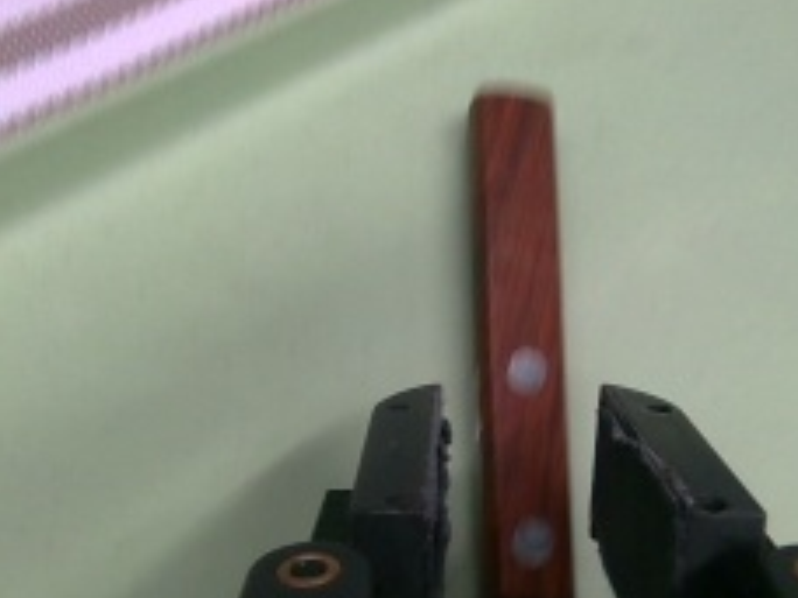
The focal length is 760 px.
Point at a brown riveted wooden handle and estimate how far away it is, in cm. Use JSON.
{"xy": [523, 428], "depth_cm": 10.0}
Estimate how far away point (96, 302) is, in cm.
12.7
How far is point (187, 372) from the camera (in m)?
0.124
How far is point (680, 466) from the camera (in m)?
0.079
